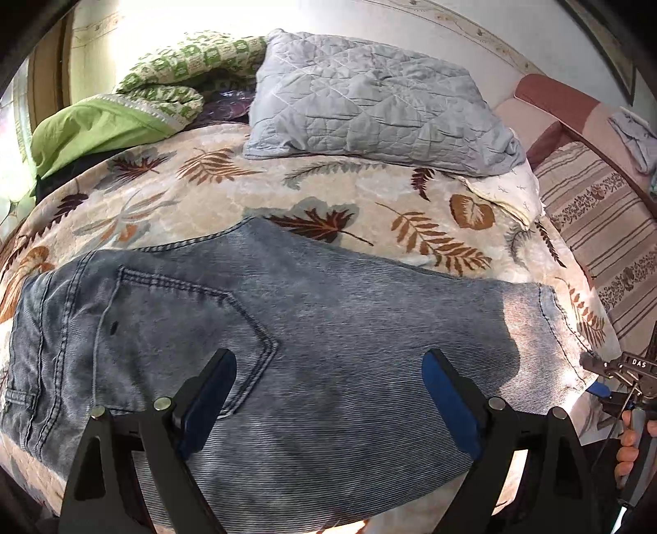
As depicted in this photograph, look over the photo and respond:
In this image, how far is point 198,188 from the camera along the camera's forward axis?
0.320 m

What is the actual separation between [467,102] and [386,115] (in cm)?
25.2

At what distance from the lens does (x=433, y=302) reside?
22.0 cm

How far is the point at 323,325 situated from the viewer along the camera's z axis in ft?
0.626

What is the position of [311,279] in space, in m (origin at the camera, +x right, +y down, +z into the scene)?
(-0.014, -0.003, 0.222)

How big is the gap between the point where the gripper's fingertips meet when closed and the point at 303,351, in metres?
0.048

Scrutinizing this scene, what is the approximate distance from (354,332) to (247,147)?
1.409ft

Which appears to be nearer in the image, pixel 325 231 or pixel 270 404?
pixel 270 404

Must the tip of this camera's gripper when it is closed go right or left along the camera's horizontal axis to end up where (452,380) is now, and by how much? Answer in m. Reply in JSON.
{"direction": "right", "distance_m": 0.047}

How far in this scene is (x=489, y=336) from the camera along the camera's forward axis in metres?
0.200

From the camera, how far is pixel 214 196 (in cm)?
31.2

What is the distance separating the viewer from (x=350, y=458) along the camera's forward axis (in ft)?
0.399

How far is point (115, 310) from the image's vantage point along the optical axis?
13.3 centimetres

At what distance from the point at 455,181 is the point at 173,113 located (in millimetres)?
644

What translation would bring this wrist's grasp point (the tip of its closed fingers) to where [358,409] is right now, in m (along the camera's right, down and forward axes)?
(0.020, 0.045, 0.013)

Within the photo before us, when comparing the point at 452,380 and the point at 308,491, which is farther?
the point at 308,491

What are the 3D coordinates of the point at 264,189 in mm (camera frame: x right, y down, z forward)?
(-92, -136, 341)

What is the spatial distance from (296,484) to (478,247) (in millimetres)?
380

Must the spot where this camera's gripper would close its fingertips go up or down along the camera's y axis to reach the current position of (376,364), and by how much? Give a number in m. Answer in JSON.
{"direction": "down", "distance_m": 0.022}

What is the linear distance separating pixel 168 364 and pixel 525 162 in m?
0.798

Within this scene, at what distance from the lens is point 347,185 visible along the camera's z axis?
1.264 feet

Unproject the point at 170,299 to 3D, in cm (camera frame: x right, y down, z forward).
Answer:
(-11.9, 1.2, 16.5)

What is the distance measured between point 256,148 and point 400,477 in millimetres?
526

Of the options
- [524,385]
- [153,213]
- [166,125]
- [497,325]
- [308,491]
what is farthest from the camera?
[166,125]

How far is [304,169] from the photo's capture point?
40.5cm

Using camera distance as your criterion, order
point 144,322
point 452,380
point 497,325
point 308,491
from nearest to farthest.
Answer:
1. point 452,380
2. point 308,491
3. point 144,322
4. point 497,325

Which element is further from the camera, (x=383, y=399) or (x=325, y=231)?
(x=325, y=231)
